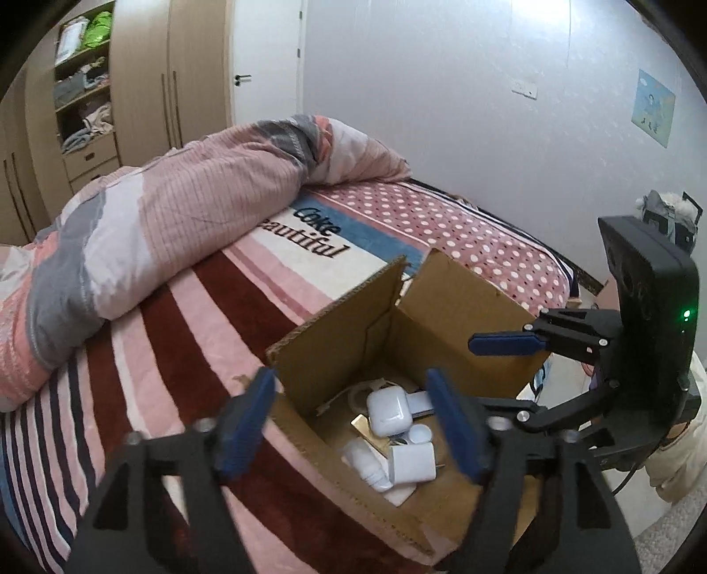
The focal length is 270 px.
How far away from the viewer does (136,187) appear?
1.731 feet

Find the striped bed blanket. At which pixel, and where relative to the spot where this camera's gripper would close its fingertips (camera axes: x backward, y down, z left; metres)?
[146, 353], offset (-0.198, 0.051, 0.325)

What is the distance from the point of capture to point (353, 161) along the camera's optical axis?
68.8cm

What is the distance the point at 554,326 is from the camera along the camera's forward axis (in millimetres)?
159

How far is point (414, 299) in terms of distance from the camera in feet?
0.813

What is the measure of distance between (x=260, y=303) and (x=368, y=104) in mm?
2180

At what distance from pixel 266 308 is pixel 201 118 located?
185.8 centimetres

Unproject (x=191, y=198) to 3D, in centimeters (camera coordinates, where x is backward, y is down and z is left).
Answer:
(-44.2, -19.9, 31.9)

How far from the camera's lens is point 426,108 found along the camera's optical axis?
153.9cm

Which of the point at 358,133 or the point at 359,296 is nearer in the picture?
the point at 359,296

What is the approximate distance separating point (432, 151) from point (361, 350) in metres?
1.939

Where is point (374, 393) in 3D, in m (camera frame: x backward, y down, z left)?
(-0.277, 0.101, -0.023)

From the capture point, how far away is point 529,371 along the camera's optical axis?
0.191m

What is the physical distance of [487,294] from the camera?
0.212 m

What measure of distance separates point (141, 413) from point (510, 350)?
0.427 meters

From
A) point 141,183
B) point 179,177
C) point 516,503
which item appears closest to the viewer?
point 516,503

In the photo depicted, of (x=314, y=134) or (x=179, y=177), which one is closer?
(x=179, y=177)

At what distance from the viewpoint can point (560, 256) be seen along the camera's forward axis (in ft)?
4.593
